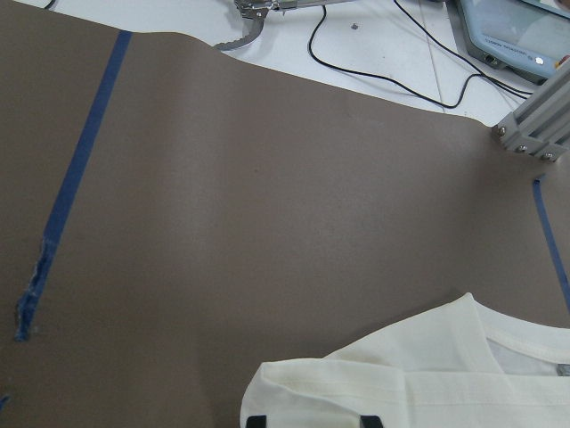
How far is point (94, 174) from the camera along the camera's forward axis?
0.905 ft

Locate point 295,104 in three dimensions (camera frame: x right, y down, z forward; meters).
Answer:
(0.009, -0.098, 0.366)

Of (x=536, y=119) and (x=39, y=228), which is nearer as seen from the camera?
(x=39, y=228)

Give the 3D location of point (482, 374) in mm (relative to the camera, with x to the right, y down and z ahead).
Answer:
(138, 111, 289)

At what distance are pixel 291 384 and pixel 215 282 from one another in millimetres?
78

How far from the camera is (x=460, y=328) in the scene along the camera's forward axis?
30.3 cm

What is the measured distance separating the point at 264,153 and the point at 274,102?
0.059 m

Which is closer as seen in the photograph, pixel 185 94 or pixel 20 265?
pixel 20 265

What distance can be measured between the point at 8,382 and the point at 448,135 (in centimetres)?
39.4

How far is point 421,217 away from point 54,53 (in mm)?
316

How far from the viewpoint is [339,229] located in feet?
1.030

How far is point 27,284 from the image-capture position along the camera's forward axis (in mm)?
231

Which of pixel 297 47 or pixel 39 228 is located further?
pixel 297 47

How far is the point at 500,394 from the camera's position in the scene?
28.6 centimetres

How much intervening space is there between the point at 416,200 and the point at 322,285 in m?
0.125

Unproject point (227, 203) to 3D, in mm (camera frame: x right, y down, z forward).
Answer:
(-41, -9, 296)

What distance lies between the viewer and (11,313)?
0.727 ft

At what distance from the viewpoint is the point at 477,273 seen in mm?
334

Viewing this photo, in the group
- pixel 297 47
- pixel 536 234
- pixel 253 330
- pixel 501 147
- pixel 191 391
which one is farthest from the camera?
pixel 297 47

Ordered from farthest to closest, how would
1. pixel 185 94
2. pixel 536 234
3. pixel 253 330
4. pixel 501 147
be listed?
pixel 501 147 → pixel 536 234 → pixel 185 94 → pixel 253 330

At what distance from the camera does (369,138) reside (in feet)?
1.223

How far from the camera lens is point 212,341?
9.69 inches

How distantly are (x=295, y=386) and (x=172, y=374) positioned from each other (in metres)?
0.069
